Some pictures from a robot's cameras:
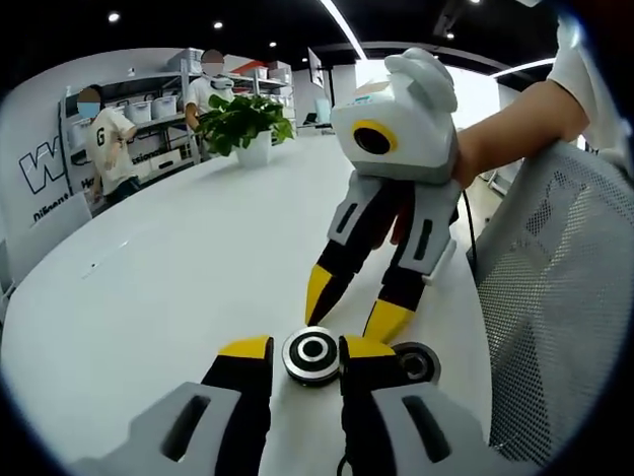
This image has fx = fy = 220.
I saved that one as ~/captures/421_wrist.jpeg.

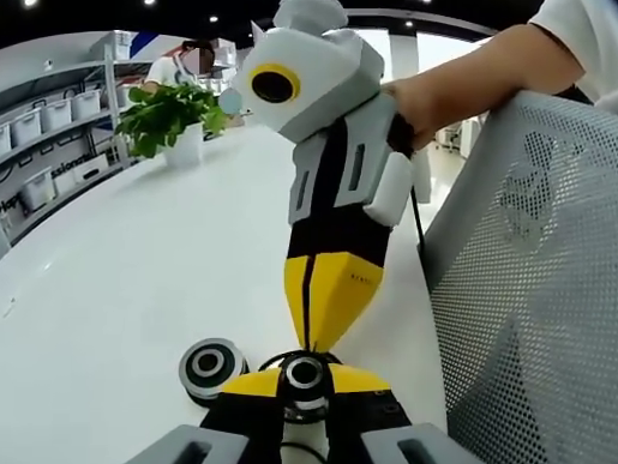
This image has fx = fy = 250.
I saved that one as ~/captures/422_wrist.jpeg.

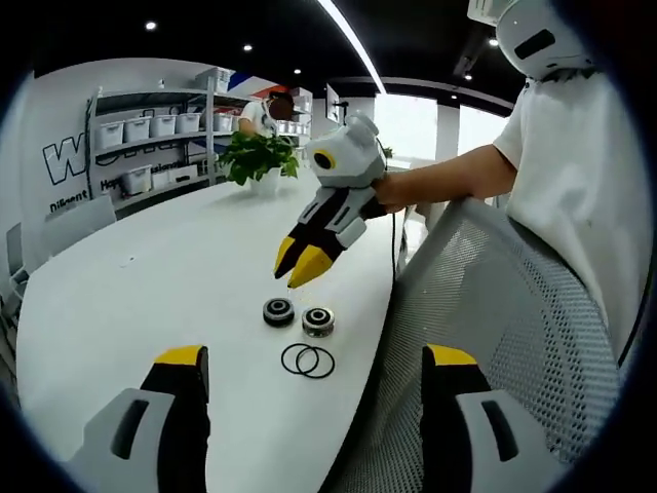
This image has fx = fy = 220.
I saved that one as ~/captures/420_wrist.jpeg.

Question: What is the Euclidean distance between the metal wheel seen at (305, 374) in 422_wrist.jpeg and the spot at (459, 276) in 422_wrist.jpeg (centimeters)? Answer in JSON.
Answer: {"estimate_cm": 14.8}

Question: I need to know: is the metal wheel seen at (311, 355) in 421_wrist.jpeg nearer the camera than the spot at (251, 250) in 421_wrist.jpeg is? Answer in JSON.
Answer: {"estimate": true}

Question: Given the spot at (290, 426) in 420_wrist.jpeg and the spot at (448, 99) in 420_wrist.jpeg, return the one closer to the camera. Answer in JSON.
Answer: {"estimate": "spot at (290, 426) in 420_wrist.jpeg"}

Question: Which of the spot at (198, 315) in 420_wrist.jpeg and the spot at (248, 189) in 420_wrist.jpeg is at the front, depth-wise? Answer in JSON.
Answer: {"estimate": "spot at (198, 315) in 420_wrist.jpeg"}

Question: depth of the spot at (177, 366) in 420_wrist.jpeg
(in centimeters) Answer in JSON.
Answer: {"estimate_cm": 7.2}

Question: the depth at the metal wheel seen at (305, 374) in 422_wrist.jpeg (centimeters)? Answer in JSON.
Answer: {"estimate_cm": 12.0}

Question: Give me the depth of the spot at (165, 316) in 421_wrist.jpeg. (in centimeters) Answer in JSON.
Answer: {"estimate_cm": 17.3}

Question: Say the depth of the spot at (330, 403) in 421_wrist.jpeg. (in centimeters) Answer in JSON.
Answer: {"estimate_cm": 10.8}

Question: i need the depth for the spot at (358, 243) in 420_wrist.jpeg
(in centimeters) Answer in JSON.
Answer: {"estimate_cm": 50.5}

